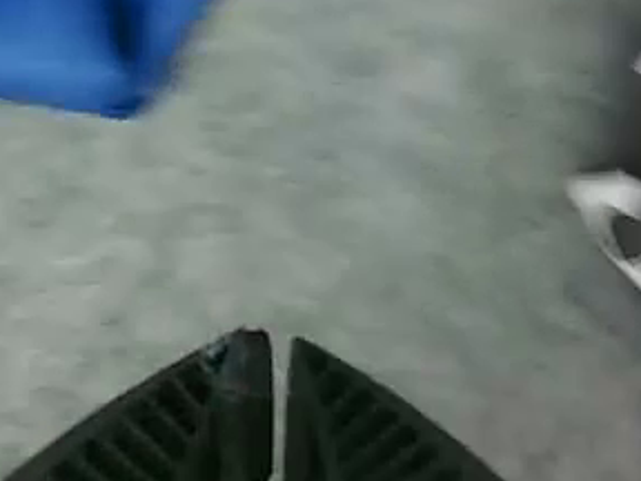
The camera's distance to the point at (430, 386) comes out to 26 centimeters.
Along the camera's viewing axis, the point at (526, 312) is 25 centimeters out.
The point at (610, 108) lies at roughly 24 centimeters from the camera.
